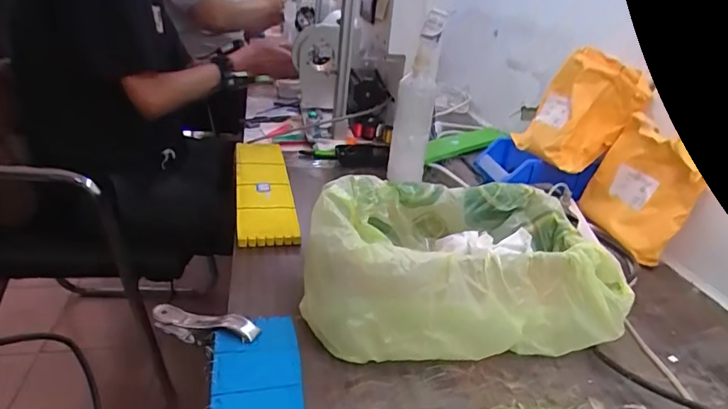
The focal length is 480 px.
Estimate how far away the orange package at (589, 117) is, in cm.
75.5
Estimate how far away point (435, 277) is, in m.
0.434
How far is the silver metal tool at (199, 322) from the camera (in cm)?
44.7
